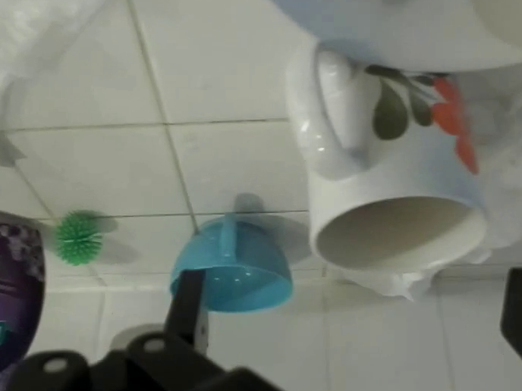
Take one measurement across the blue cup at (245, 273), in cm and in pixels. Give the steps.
Real size ≈ 9.8 cm
Edge pixels: (185, 244), (290, 296)
Size in the image = √((290 - 185)² + (296 - 244)²) = 117 px
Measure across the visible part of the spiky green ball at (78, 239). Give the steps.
Real size ≈ 4.3 cm
Edge pixels: (78, 211), (78, 264)
Size in the image = 264 - 211 = 53 px
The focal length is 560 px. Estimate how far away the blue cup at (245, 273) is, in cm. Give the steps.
Depth = focal length × real size / size in the image = 560 × 9.8 / 117 = 46.9 cm
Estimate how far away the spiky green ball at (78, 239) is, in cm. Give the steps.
Depth = focal length × real size / size in the image = 560 × 4.3 / 53 = 45.4 cm
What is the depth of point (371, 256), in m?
0.336
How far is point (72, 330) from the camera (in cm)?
55.0
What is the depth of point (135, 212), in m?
0.448
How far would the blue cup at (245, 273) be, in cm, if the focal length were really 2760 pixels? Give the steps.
Depth = focal length × real size / size in the image = 2760 × 9.8 / 117 = 231.2 cm
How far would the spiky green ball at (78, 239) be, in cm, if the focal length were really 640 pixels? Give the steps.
Depth = focal length × real size / size in the image = 640 × 4.3 / 53 = 51.9 cm
